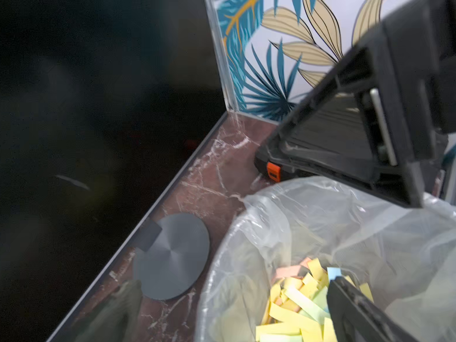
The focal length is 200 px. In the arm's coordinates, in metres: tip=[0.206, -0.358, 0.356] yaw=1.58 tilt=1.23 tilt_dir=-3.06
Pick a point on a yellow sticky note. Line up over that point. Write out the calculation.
Yellow sticky note: at (279, 328)
Spot straight below the gripper: (268, 341)
Offset right in the image ≈ 0.018 m
Offset up in the image ≈ 0.014 m
Image right, in the arm's axes = (cos(yaw), sin(yaw)) = (cos(1.58), sin(1.58)) = (-0.009, 1.000)
Image up, in the arm's axes = (-sin(yaw), cos(yaw)) = (-1.000, -0.009)
Move = offset right * image right + offset up * image up = 0.018 * (-0.009, 1.000) + 0.014 * (-1.000, -0.009) = (-0.014, 0.018) m
Target = tip + move = (0.206, -0.358) + (-0.014, 0.018) = (0.192, -0.340) m
Length of the move = sqrt((-0.014)^2 + 0.018^2) = 0.023 m
Lined up to begin with (within 0.02 m)? 0.023 >= 0.02, so no
